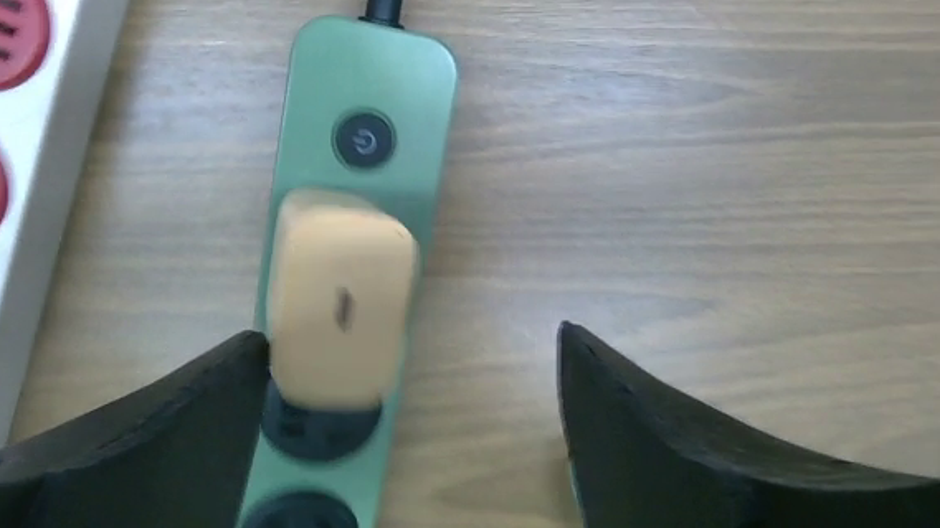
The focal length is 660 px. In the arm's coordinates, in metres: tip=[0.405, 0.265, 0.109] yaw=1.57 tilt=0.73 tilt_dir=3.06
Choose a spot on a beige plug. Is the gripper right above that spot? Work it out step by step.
Beige plug: at (336, 301)
Going straight down, the gripper lands at: (411, 343)
Error right in the image ~ -0.016 m
Error up in the image ~ 0.012 m
Image right, in the arm's axes = (cos(yaw), sin(yaw)) = (cos(1.57), sin(1.57)) = (0.001, 1.000)
Image up, in the arm's axes = (-sin(yaw), cos(yaw)) = (-1.000, 0.001)
Move = error right * image right + error up * image up = -0.016 * (0.001, 1.000) + 0.012 * (-1.000, 0.001) = (-0.012, -0.016) m
New position = tip + move = (0.405, 0.265) + (-0.012, -0.016) = (0.393, 0.249) m
Distance to move = sqrt((-0.012)**2 + (-0.016)**2) = 0.02000 m
Lined up (within 0.02 m)? 0.02000 >= 0.02, so no
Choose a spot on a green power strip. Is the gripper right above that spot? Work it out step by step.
Green power strip: at (367, 89)
Going straight down, the gripper lands at: (411, 343)
Error right in the image ~ -0.009 m
Error up in the image ~ 0.060 m
Image right, in the arm's axes = (cos(yaw), sin(yaw)) = (cos(1.57), sin(1.57)) = (0.001, 1.000)
Image up, in the arm's axes = (-sin(yaw), cos(yaw)) = (-1.000, 0.001)
Move = error right * image right + error up * image up = -0.009 * (0.001, 1.000) + 0.060 * (-1.000, 0.001) = (-0.060, -0.009) m
New position = tip + move = (0.405, 0.265) + (-0.060, -0.009) = (0.345, 0.256) m
Distance to move = sqrt((-0.060)**2 + (-0.009)**2) = 0.061 m
Lined up (within 0.02 m)? 0.061 >= 0.02, so no
